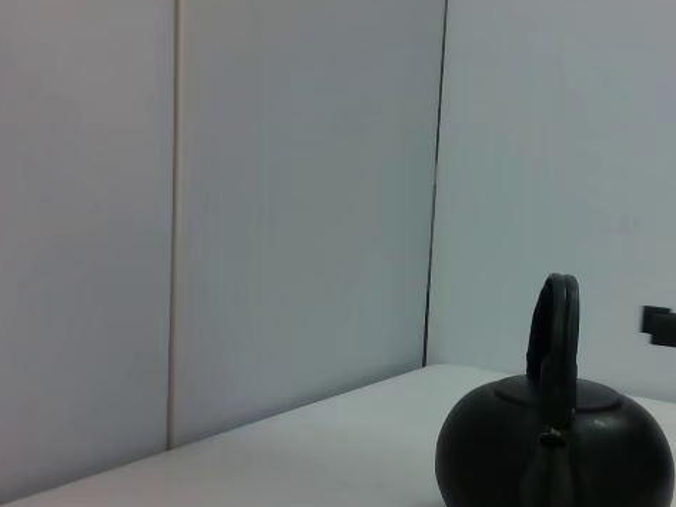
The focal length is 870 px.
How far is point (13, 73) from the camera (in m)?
0.505
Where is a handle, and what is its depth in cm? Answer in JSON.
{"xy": [552, 333], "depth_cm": 45.8}
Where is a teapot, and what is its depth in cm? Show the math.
Location: (555, 477)
Edges: (443, 499), (624, 395)
Apparent size = √((624 − 443)² + (499 − 395)²) = 209 px
Real size ≈ 11.7 cm
Distance from the camera = focal length × real size / apparent size = 870 × 11.7 / 209 = 48.7 cm
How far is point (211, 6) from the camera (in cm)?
63.8
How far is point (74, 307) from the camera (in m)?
0.562
